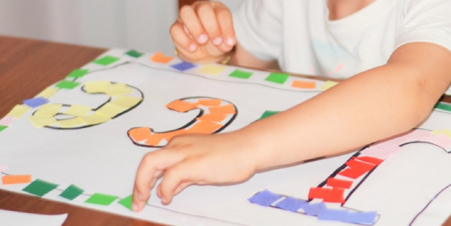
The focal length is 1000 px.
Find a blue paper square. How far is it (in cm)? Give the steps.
Location: (291, 204)
Opposite edges: (275, 205), (307, 203)
Size in the image = sqrt((307 - 275)**2 + (205 - 203)**2) = 32 px
Real size ~ 1.9 cm
Distance from the camera = focal length * real size / size in the image = 1000 * 1.9 / 32 = 59.4 cm
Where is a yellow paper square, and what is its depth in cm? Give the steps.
Location: (126, 101)
Opposite edges: (111, 102), (142, 99)
Size in the image = sqrt((142 - 111)**2 + (102 - 99)**2) = 31 px
Real size ~ 2.3 cm
Distance from the camera = focal length * real size / size in the image = 1000 * 2.3 / 31 = 74.2 cm
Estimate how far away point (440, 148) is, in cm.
64.7
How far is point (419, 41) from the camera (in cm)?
71.3
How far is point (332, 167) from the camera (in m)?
0.635
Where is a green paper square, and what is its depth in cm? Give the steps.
Location: (40, 187)
Opposite edges: (22, 190), (57, 186)
Size in the image = sqrt((57 - 22)**2 + (190 - 186)**2) = 35 px
Real size ~ 2.2 cm
Distance from the camera = focal length * real size / size in the image = 1000 * 2.2 / 35 = 62.9 cm
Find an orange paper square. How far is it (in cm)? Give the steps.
Location: (204, 127)
Opposite edges: (186, 130), (222, 125)
Size in the image = sqrt((222 - 186)**2 + (130 - 125)**2) = 36 px
Real size ~ 2.5 cm
Distance from the camera = focal length * real size / size in the image = 1000 * 2.5 / 36 = 69.4 cm
